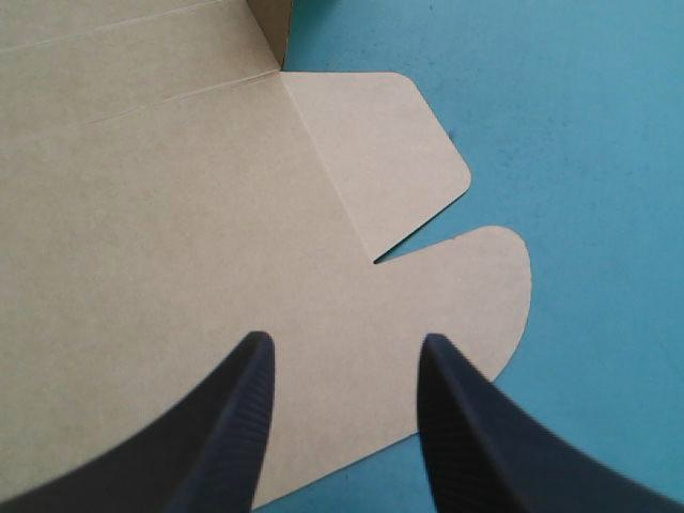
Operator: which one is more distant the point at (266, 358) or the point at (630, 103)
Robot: The point at (630, 103)
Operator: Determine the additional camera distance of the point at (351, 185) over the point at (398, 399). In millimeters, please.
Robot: 70 millimetres
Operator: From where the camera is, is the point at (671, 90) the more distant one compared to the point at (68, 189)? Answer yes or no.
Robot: Yes
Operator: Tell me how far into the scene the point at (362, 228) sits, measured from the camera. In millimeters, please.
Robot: 356 millimetres
